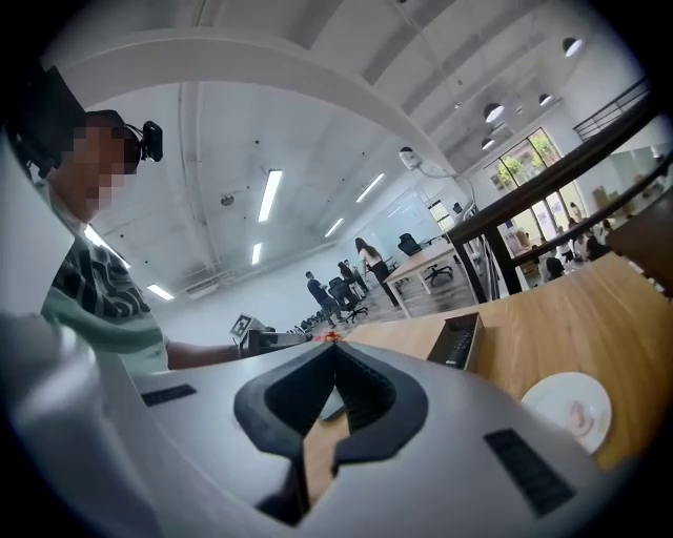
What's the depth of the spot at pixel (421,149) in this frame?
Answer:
2.08 metres.
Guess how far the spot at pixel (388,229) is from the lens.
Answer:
5.43 metres.
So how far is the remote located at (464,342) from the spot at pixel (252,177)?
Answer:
3.70 metres.
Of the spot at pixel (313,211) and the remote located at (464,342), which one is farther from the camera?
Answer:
The spot at pixel (313,211).
